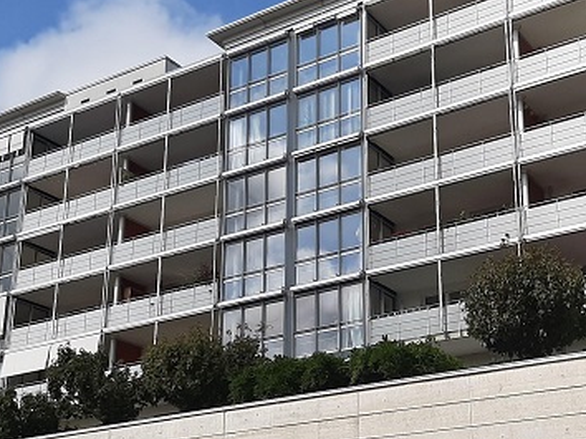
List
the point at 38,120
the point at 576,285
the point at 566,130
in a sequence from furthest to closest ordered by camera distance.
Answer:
the point at 38,120 > the point at 566,130 > the point at 576,285

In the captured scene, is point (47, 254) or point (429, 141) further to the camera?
point (47, 254)

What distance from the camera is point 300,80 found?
3976 cm

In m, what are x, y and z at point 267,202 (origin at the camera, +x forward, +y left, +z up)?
(38.32, 0.94, 0.59)

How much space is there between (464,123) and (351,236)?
551 centimetres

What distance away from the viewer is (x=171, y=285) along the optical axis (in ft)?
138

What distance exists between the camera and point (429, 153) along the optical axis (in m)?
36.6

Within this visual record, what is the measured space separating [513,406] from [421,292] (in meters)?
14.6

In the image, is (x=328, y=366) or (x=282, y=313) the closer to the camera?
(x=328, y=366)

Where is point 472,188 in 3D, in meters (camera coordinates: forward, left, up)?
(34.60, -6.05, 1.05)

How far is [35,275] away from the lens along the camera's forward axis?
4369cm

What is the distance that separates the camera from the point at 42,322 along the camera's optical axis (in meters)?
42.6

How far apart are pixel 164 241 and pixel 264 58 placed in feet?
26.8

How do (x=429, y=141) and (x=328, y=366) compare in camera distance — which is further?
(x=429, y=141)

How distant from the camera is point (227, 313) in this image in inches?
1476

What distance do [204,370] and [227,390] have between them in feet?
3.12

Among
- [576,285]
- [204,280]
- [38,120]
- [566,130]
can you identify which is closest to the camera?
[576,285]

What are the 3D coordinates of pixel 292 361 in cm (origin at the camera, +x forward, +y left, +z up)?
(2820, 2, -393)

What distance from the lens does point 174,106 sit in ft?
145

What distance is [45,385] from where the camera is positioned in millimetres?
40623

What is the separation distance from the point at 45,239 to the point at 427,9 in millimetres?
19147

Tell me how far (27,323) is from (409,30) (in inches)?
786

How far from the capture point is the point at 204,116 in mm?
41895
